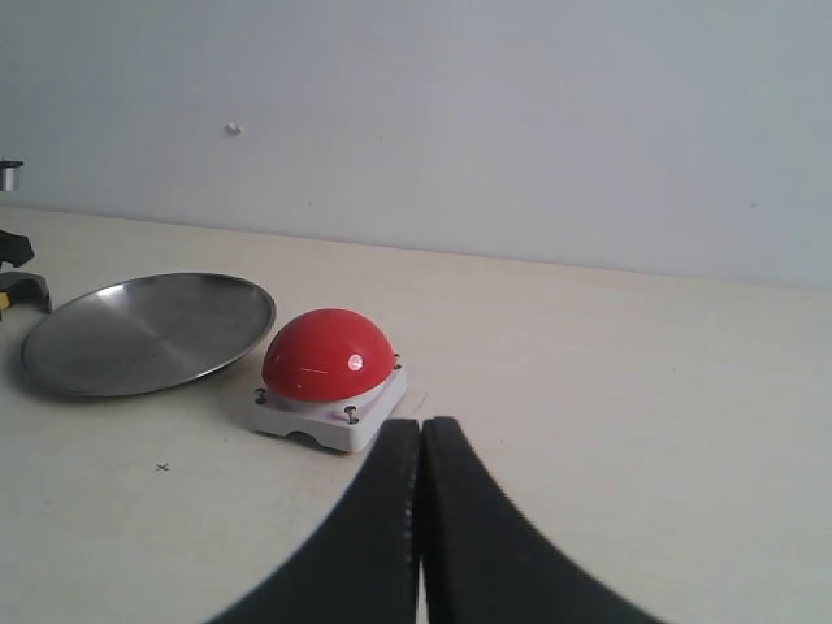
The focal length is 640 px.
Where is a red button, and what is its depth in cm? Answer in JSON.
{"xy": [330, 354], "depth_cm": 40.9}
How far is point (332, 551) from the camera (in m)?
0.075
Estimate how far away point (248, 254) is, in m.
0.729
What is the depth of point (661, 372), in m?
0.502
